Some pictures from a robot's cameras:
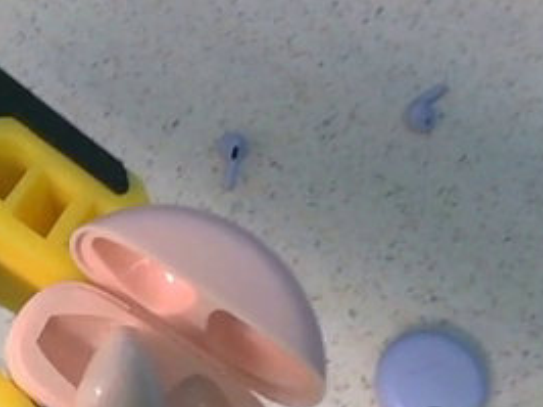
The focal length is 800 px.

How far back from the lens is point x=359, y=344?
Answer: 40.0 cm
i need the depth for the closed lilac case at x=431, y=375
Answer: 37.5 cm
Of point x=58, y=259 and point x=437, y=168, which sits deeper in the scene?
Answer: point x=437, y=168
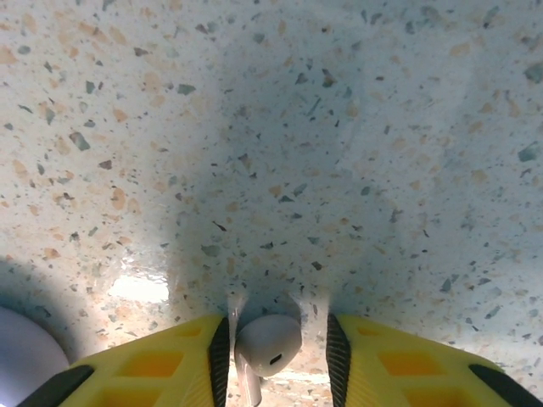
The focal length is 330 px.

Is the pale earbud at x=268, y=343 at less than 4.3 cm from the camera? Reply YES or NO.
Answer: NO
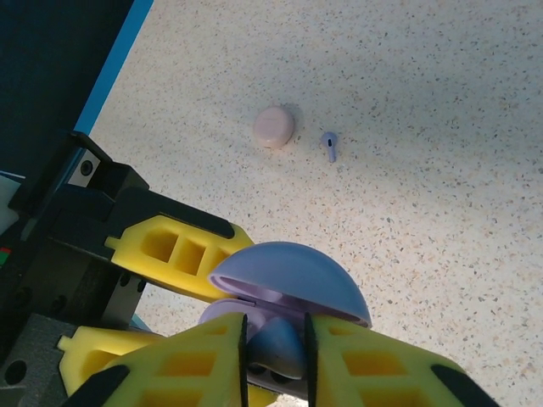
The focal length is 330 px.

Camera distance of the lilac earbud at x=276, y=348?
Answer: 8.5 cm
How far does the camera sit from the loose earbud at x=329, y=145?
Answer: 34.8 cm
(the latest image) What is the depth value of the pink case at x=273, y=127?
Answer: 37.4 cm
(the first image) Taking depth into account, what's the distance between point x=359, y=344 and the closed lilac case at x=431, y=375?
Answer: 4.0 cm
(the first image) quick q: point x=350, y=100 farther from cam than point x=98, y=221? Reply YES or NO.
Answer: YES
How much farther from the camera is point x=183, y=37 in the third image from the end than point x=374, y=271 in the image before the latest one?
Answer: 39.6 cm
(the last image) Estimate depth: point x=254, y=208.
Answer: 38.6 cm
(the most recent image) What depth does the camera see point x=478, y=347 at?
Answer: 25.9 cm
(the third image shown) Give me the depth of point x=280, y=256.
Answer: 9.0 cm
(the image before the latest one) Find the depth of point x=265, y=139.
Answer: 7.5 cm
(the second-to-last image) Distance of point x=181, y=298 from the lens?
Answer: 9.0 cm
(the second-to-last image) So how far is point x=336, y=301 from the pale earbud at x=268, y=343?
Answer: 2.1 cm
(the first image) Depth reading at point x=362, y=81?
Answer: 46.5 cm
